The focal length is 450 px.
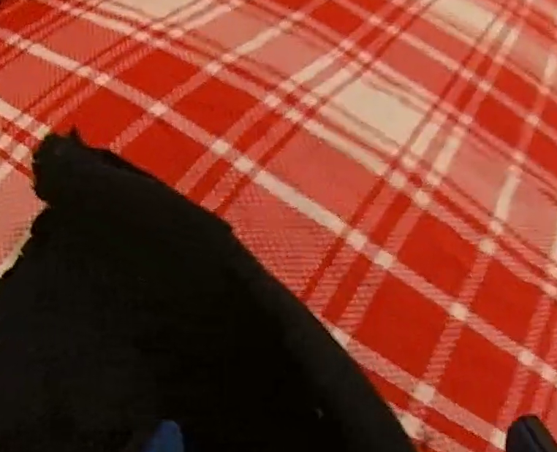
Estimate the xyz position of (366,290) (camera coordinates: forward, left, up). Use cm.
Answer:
(15.6, -3.1, -2.3)

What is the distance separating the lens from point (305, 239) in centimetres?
16.3

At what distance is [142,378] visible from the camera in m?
0.127

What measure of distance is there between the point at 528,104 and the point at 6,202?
283 mm

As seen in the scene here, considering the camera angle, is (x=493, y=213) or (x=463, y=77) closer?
(x=493, y=213)

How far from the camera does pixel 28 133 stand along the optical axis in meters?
0.169

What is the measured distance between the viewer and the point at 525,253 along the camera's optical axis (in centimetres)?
17.9

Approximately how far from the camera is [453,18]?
11.03 inches

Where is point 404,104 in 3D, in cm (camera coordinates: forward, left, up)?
(21.4, -6.1, 6.3)

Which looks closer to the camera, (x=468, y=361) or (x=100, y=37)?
(x=468, y=361)

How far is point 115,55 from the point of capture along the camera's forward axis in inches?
7.83

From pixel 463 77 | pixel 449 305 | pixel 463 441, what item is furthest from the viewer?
pixel 463 77

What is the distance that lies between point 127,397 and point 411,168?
14.7 cm

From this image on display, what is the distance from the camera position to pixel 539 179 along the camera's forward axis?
0.680 feet

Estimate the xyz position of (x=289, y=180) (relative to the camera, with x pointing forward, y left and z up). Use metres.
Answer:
(0.176, -0.004, 0.018)

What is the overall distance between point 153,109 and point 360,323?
123mm

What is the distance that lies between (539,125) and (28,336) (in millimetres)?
279

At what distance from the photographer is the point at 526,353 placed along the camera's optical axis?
0.502ft

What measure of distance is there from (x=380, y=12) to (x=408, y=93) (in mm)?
81

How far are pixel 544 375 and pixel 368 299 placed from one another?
82 millimetres

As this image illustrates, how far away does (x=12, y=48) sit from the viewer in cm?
19.7

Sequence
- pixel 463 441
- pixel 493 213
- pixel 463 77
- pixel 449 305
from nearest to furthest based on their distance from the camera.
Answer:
pixel 463 441 → pixel 449 305 → pixel 493 213 → pixel 463 77
